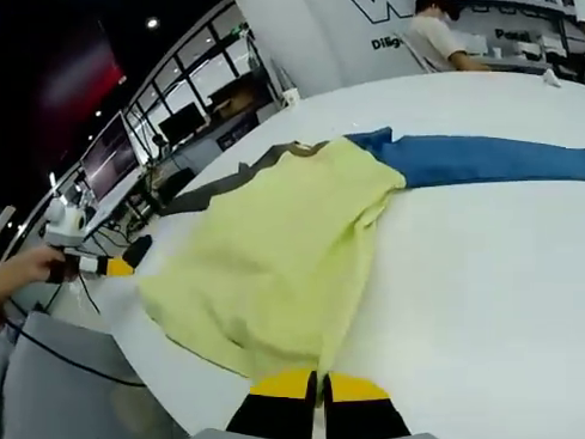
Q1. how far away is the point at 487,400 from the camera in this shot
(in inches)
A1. 3.1

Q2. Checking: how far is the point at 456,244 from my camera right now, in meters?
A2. 0.158

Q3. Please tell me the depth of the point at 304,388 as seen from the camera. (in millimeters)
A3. 81

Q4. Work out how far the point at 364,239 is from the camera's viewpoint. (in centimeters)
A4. 16.8

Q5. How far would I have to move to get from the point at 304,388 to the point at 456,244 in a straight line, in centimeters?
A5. 14.8

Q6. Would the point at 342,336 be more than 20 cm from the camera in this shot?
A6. nope

